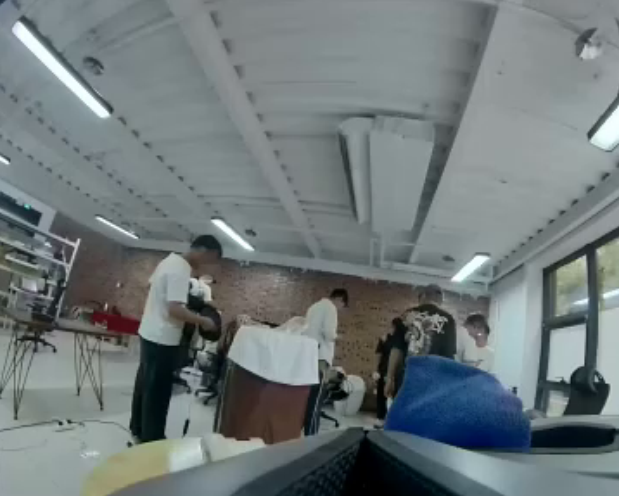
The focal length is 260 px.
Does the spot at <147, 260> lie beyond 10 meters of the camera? No
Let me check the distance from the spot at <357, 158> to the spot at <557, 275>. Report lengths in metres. 3.1 meters
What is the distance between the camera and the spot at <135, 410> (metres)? 1.7 meters
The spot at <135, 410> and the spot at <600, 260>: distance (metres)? 4.8 meters
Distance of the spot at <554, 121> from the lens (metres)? 1.5 meters
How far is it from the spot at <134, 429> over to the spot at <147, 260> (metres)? 4.8 meters
